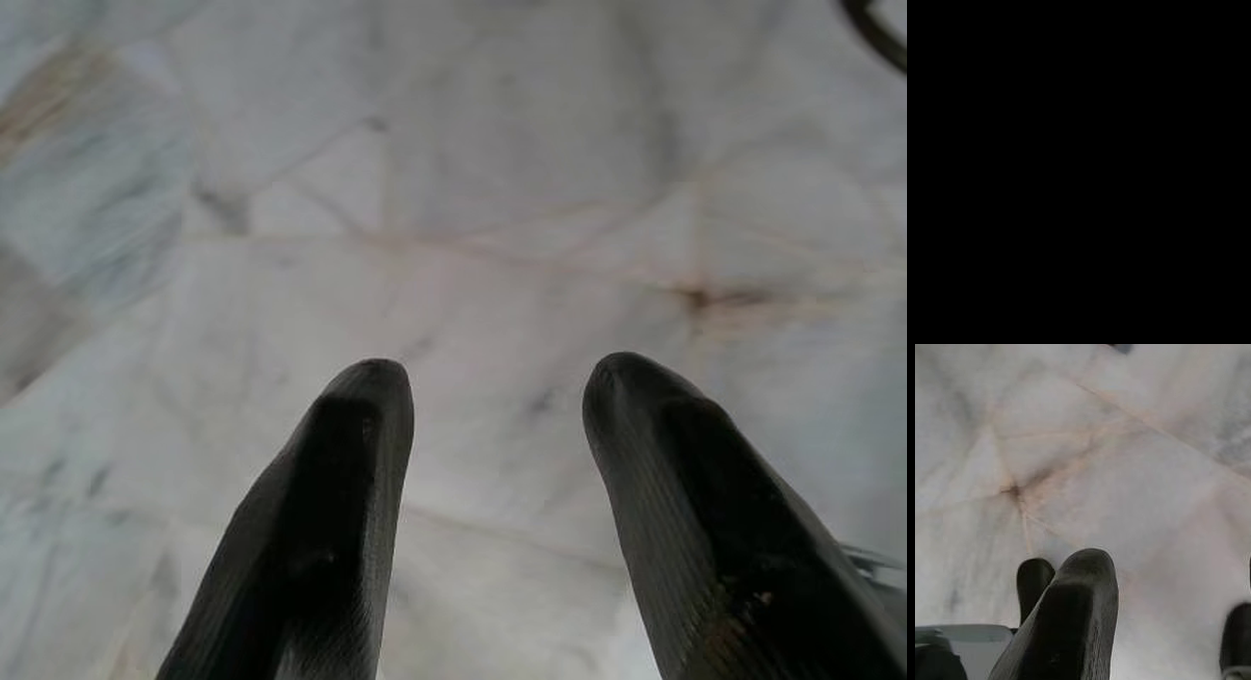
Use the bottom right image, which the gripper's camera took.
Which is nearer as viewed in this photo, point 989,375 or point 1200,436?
point 1200,436

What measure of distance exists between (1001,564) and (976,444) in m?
0.23

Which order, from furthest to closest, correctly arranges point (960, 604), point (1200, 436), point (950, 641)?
point (960, 604) > point (1200, 436) > point (950, 641)

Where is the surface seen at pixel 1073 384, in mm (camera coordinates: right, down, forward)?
(-14, -223, 752)

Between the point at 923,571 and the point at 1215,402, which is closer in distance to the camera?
the point at 1215,402

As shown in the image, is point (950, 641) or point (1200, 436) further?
point (1200, 436)

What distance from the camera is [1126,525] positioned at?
26.82 inches

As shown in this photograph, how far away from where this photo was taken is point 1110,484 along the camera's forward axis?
0.70 meters

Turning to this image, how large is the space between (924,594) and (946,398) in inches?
14.68

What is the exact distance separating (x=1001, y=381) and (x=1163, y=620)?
20.52 inches

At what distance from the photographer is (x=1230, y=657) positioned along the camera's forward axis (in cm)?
58.5

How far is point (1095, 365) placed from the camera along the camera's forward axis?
2.440 ft

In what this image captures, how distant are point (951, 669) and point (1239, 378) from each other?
58.2 centimetres

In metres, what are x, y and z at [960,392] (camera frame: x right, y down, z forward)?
(-0.232, -0.229, 0.848)

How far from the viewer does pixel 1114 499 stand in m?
0.69

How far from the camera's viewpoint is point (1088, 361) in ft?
2.46

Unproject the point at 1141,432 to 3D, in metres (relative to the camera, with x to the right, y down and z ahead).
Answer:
(0.099, -0.132, 0.698)

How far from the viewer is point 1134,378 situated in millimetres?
717

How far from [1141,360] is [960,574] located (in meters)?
0.49

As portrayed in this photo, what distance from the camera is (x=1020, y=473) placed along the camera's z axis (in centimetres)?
75.9

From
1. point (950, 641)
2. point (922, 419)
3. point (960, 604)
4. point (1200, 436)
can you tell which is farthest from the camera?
point (922, 419)

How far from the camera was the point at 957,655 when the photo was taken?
1.294 feet

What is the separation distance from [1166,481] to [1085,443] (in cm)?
15.7
